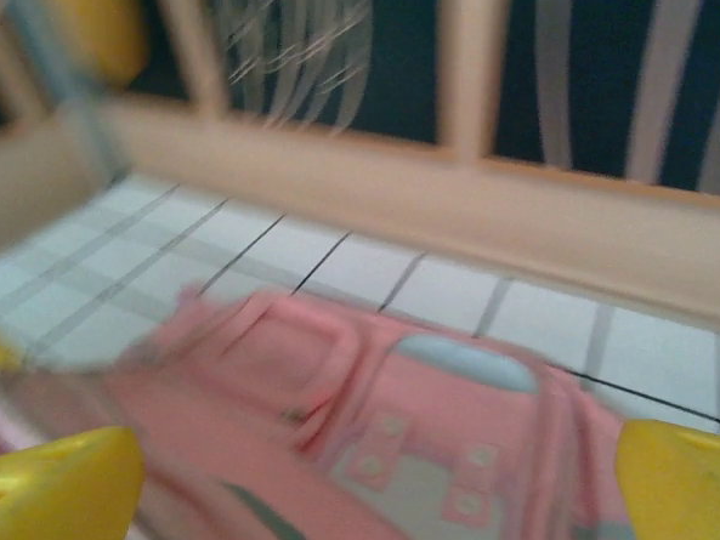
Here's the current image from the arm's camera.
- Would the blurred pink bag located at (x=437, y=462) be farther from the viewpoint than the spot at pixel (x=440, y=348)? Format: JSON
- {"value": false}
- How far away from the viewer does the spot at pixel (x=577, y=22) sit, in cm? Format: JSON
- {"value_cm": 38}
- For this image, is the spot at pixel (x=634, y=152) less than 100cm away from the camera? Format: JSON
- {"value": true}
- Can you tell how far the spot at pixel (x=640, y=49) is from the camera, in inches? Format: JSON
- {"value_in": 15}
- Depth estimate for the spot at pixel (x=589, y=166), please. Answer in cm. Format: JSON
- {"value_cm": 44}
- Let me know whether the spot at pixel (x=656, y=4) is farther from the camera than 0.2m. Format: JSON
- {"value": true}
